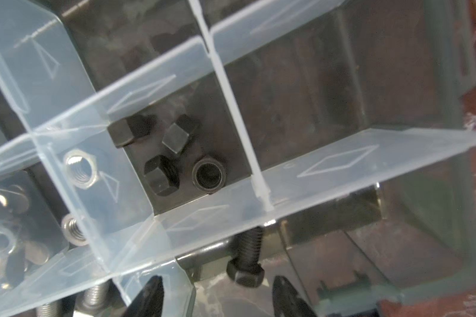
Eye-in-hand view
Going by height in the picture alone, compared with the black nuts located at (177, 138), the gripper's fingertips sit lower.
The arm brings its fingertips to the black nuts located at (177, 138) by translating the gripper 0.9 inches left, 2.1 inches up and 1.6 inches forward.
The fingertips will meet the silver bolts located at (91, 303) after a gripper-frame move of 3.5 inches left, 2.2 inches down and 1.0 inches forward.
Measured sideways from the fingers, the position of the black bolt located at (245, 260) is 0.7 inches right.
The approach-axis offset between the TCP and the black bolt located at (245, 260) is 1.0 inches.
